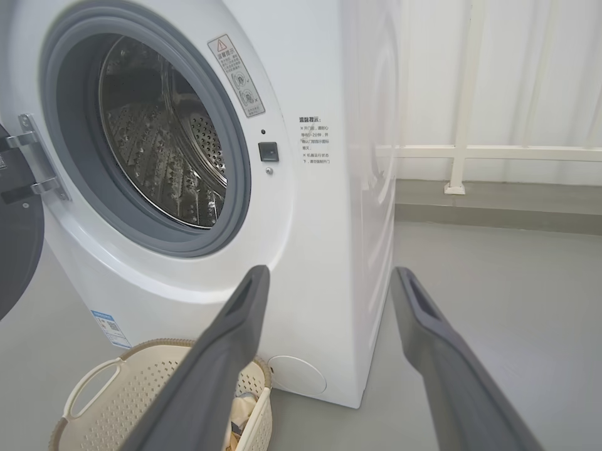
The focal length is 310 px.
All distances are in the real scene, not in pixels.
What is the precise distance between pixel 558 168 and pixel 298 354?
3.579 feet

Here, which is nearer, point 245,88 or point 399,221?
point 245,88

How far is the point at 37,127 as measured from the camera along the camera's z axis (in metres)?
0.46

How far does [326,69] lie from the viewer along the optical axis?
0.863 ft

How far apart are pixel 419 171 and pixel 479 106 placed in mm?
281

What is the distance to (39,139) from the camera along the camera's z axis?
1.534 ft

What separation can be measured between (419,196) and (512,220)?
29.4 cm

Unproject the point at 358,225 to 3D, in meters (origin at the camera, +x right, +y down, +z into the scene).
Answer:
(0.067, 0.001, 0.356)

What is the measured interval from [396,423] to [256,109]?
51.3 cm

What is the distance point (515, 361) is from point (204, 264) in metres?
0.59

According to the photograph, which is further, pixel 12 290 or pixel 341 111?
pixel 12 290

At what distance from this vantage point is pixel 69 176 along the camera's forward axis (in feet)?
1.60

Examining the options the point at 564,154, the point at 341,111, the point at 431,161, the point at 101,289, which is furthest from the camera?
the point at 431,161

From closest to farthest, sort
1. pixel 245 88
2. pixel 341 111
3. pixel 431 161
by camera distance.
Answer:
1. pixel 341 111
2. pixel 245 88
3. pixel 431 161

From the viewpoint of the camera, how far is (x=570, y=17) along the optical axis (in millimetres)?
754

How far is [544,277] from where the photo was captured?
730 millimetres

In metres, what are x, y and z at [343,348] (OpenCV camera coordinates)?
(0.060, 0.172, 0.429)

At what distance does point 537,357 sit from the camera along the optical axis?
0.55 meters

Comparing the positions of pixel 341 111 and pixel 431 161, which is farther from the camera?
pixel 431 161

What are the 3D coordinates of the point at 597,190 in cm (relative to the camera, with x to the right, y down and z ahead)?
(98.9, -11.8, 94.2)

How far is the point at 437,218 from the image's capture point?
39.86 inches

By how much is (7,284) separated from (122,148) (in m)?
0.27

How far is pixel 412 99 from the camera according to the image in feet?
3.26
